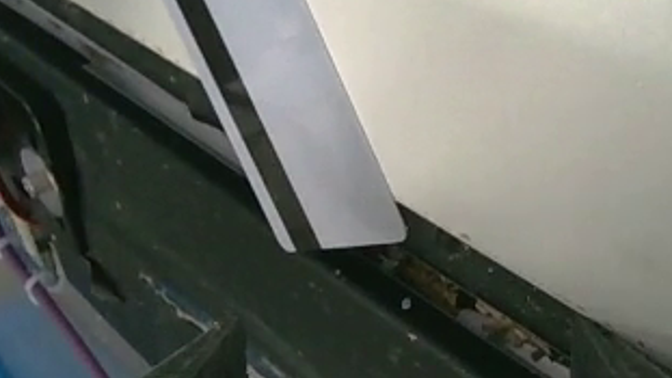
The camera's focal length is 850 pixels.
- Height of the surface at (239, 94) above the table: 0.000m
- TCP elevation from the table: 0.018m
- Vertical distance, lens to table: 0.089m
